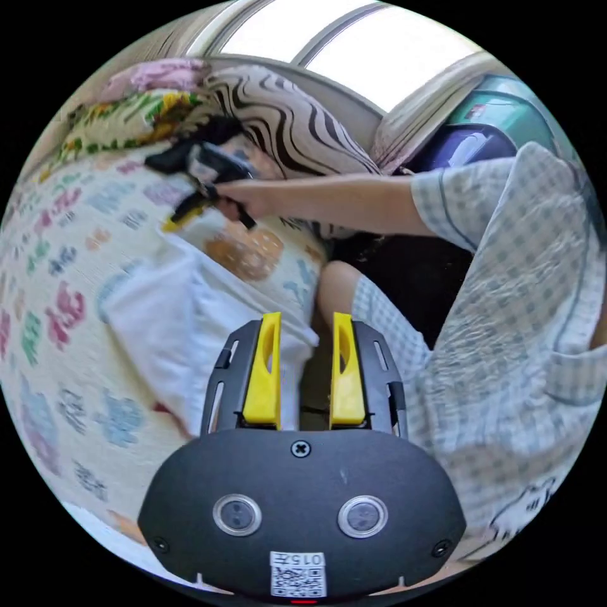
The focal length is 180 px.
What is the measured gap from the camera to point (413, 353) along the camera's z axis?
0.374 metres

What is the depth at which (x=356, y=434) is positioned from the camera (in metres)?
0.048

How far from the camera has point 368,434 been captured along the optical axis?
0.048 meters

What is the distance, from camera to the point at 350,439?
4.7cm

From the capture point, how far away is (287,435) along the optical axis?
0.049 m

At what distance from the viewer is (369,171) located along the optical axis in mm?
474
